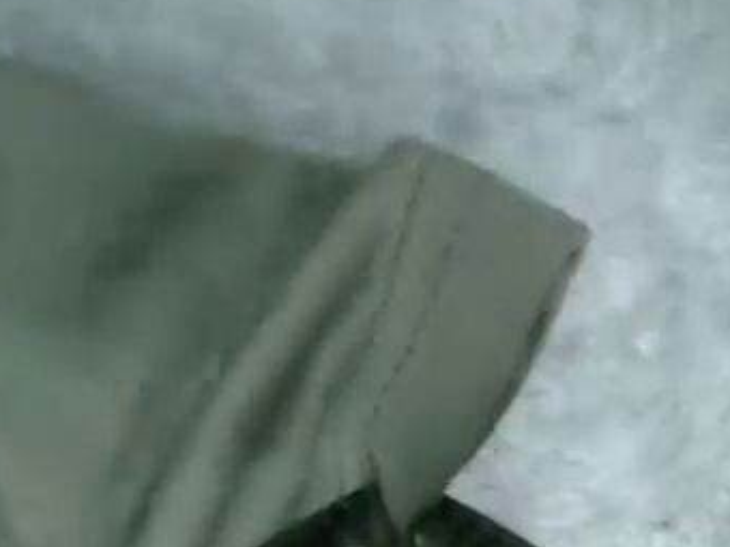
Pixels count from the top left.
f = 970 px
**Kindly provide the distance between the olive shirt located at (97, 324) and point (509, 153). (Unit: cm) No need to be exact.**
About 6 centimetres.

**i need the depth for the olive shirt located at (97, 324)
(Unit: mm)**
Depth: 128 millimetres.

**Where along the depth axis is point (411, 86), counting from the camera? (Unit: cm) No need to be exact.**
About 12 centimetres.

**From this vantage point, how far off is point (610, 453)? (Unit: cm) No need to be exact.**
14 centimetres or so.

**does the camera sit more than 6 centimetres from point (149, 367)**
Yes.

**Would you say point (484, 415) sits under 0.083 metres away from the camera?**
No.

